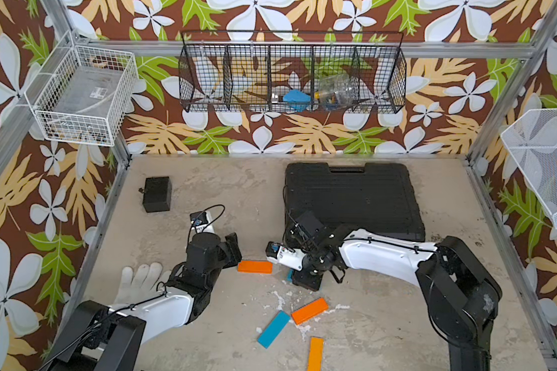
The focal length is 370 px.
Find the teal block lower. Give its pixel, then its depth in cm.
(271, 331), 86.8 cm
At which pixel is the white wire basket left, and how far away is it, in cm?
(82, 95), 86.6 cm
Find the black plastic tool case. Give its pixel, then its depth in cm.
(384, 195), 103.7 cm
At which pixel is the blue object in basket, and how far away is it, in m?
(300, 100), 0.958 m
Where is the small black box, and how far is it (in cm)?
(157, 190), 109.6 cm
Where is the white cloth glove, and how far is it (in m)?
(145, 279), 0.946 m
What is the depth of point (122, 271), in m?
0.956
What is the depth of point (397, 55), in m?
0.941
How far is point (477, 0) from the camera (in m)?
0.877
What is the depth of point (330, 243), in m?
0.703
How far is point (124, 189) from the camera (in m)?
1.163
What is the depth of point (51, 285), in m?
0.883
